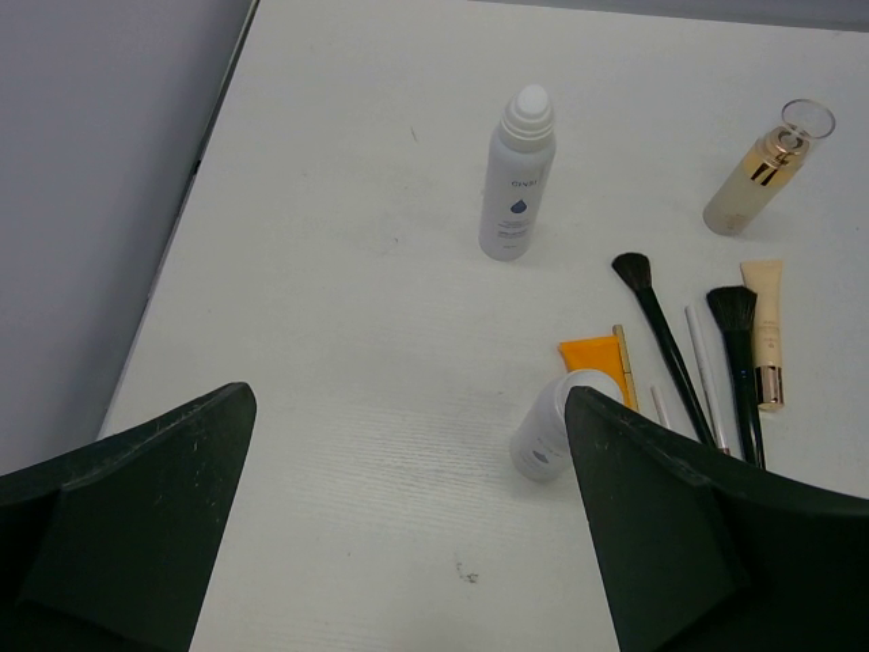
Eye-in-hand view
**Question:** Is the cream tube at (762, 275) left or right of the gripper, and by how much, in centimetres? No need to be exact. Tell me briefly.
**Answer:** Just about 27 cm to the right.

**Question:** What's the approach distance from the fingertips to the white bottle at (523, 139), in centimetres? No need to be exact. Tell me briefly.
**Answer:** Looks like 21 cm.

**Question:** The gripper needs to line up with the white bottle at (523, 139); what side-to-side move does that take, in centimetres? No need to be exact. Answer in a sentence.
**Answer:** It comes to 6 cm to the right.

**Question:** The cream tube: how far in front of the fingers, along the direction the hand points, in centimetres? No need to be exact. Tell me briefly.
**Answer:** Roughly 23 cm ahead of the tips.

